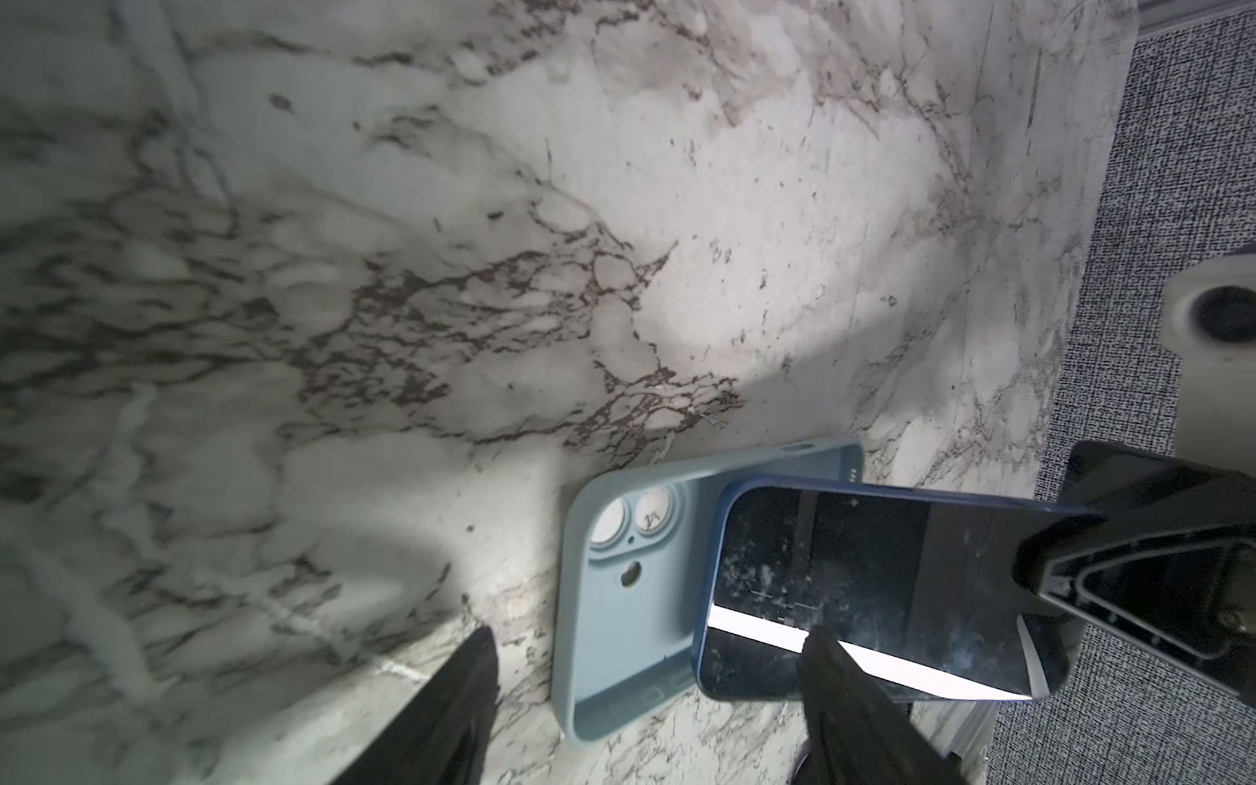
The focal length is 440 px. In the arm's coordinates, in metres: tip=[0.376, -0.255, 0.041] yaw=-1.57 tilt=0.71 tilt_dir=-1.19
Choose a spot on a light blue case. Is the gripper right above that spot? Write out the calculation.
Light blue case: at (630, 609)
Going straight down, the gripper lands at: (570, 588)
Gap right in the picture: about 0.022 m
Gap up in the picture: about -0.018 m
Picture right, in the arm's axes = (cos(yaw), sin(yaw)) = (cos(-1.57), sin(-1.57)) = (0.001, -1.000)
Picture up, in the arm's axes = (-sin(yaw), cos(yaw)) = (1.000, 0.001)
Move = gap right * picture right + gap up * picture up = 0.022 * (0.001, -1.000) + (-0.018) * (1.000, 0.001) = (-0.018, -0.022) m
Goal = tip + move = (0.376, -0.255) + (-0.018, -0.022) = (0.358, -0.277) m
Length of the move = sqrt((-0.018)^2 + (-0.022)^2) = 0.028 m
Lined up (within 0.02 m)? 0.028 >= 0.02, so no
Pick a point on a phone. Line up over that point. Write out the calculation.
Phone: at (887, 562)
Going straight down, the gripper lands at: (570, 588)
Gap right in the picture: about 0.096 m
Gap up in the picture: about -0.011 m (as if seen from straight overhead; perspective puts the point's pixel above the landing spot)
Picture right, in the arm's axes = (cos(yaw), sin(yaw)) = (cos(-1.57), sin(-1.57)) = (0.001, -1.000)
Picture up, in the arm's axes = (-sin(yaw), cos(yaw)) = (1.000, 0.001)
Move = gap right * picture right + gap up * picture up = 0.096 * (0.001, -1.000) + (-0.011) * (1.000, 0.001) = (-0.011, -0.096) m
Goal = tip + move = (0.376, -0.255) + (-0.011, -0.096) = (0.365, -0.351) m
Length of the move = sqrt((-0.011)^2 + (-0.096)^2) = 0.097 m
Lined up already (within 0.02 m)? 0.097 >= 0.02, so no
